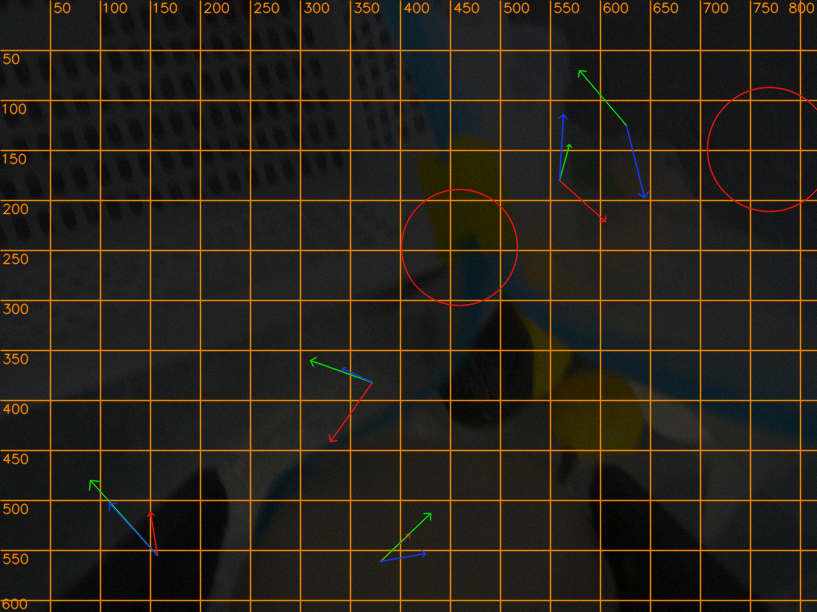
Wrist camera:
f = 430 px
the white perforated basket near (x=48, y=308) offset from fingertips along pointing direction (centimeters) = 7.5
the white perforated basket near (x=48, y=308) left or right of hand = left
